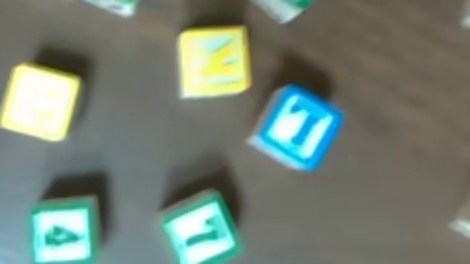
- Is the blue cube @ (298, 126) too wide for the fingers, given they open to 8 centimeters? Answer yes or no.
= No
- From the yellow block @ (42, 94), is the green block @ (198, 227) down or up in the frame?
= down
- For moving the blue cube @ (298, 126) to the green block @ (198, 227), state the direction in the image: up or down.
= down
- Which way should someone move the yellow block @ (42, 94) so it appears centred left-to-right in the photo, with the camera unchanged?
= right
- Keeping the green block @ (198, 227) where it is, which way must the yellow block @ (42, 94) be moved to reach it, right or left?
= right
- Would you say the yellow block @ (42, 94) is wider than 7.6 centimeters? Answer yes or no.
= No
